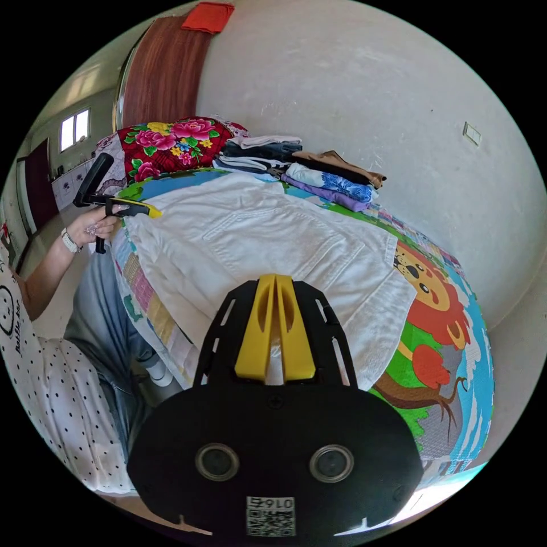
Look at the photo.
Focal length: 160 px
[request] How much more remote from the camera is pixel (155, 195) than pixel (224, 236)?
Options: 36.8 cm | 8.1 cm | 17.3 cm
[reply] 17.3 cm
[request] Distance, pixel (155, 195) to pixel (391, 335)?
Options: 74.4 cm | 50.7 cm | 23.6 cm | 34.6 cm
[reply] 74.4 cm
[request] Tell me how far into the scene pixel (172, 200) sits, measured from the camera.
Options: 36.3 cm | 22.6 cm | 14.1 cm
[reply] 36.3 cm
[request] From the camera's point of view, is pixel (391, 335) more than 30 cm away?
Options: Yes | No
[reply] No
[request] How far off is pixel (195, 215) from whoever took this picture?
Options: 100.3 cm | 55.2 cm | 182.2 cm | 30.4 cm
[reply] 30.4 cm
